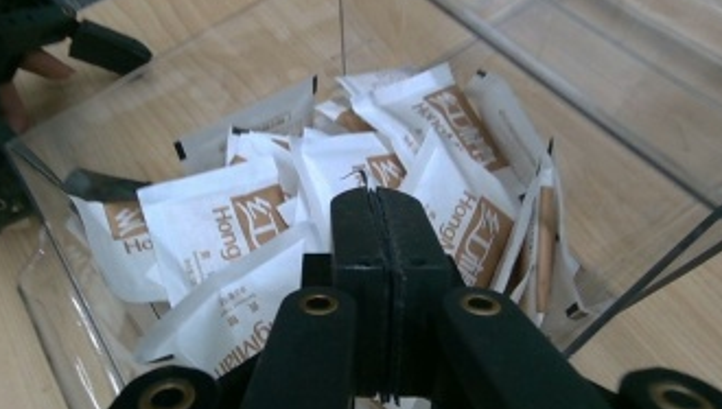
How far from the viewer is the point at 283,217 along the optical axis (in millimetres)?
166

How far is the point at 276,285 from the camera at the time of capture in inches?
5.68

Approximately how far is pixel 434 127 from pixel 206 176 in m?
0.09

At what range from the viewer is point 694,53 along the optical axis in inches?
11.11

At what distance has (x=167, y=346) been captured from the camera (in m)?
0.12

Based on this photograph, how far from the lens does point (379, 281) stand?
0.271ft

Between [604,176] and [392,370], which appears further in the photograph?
[604,176]

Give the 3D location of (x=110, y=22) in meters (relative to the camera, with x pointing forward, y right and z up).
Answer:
(0.302, -0.166, 0.121)

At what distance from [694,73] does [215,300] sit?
0.29 m

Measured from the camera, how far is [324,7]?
19.4 cm

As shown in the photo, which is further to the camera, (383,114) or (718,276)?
(718,276)

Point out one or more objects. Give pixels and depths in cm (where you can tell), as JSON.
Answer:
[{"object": "box", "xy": [569, 66]}, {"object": "sachets", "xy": [230, 219], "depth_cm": 16.3}]

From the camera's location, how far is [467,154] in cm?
18.7

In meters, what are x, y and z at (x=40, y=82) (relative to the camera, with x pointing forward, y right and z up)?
(0.279, -0.198, 0.076)

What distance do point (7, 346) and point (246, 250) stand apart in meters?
0.14

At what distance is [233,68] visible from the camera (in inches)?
7.20

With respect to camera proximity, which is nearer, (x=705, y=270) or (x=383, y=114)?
(x=383, y=114)

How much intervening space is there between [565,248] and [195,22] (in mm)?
261
